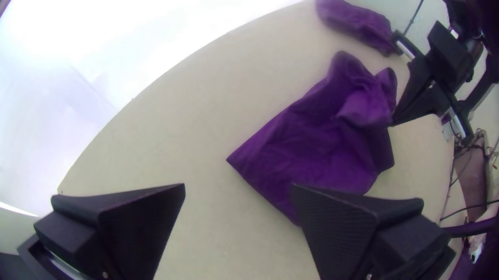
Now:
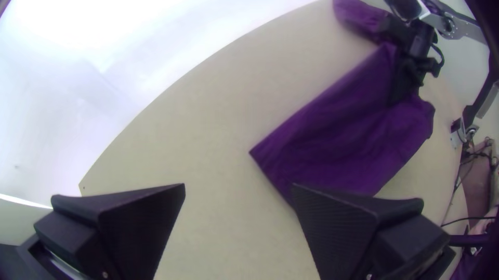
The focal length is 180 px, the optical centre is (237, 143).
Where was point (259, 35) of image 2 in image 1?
[239, 35]
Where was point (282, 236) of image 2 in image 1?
[267, 242]
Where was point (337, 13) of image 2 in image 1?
[320, 12]
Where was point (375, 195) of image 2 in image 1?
[368, 195]
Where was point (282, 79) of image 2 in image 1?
[262, 75]
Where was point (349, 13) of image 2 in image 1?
[332, 12]
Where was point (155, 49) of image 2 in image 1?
[135, 50]
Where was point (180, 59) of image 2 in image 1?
[160, 62]
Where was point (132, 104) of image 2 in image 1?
[112, 108]
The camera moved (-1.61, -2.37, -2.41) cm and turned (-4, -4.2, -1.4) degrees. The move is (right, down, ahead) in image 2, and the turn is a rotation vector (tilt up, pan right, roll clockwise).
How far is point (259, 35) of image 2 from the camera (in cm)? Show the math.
Same point in image 1: (239, 35)
Lens distortion: too large to triangulate
Depth ≈ 39.4 cm
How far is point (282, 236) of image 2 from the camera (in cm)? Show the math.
Same point in image 1: (267, 242)
Lens distortion: too large to triangulate
Depth ≈ 26.4 cm
